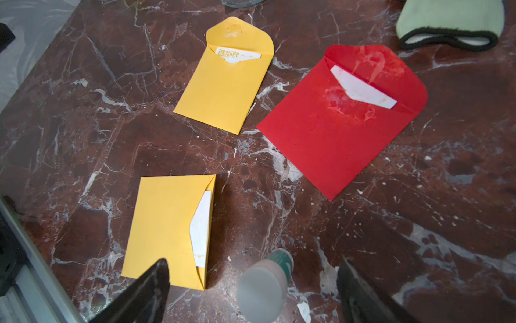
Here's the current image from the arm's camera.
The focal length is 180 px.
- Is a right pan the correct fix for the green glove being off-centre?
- yes
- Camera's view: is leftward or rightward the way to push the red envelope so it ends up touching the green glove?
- rightward
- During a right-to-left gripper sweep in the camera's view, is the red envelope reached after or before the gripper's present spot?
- before
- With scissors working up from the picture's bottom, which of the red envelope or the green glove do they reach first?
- the red envelope
